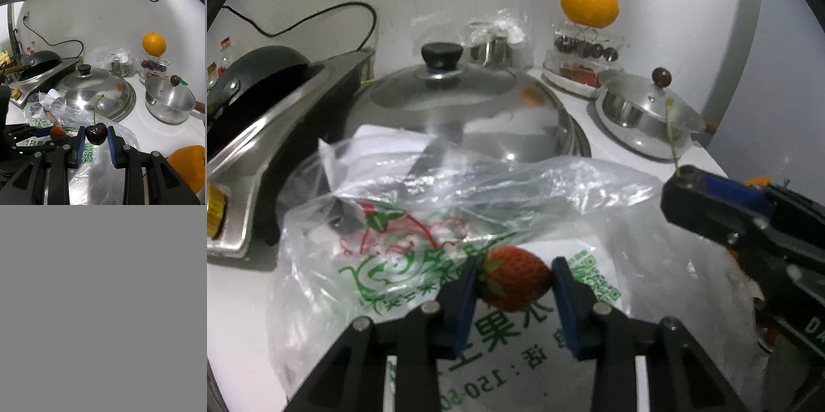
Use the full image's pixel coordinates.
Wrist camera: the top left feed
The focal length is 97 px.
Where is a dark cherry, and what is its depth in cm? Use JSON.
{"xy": [96, 133], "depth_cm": 10.9}
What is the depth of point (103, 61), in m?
0.522
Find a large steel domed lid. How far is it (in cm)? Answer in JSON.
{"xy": [97, 93], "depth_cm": 25.0}
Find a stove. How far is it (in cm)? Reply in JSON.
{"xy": [40, 66], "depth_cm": 41.3}
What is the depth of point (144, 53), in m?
0.302
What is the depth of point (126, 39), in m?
0.393
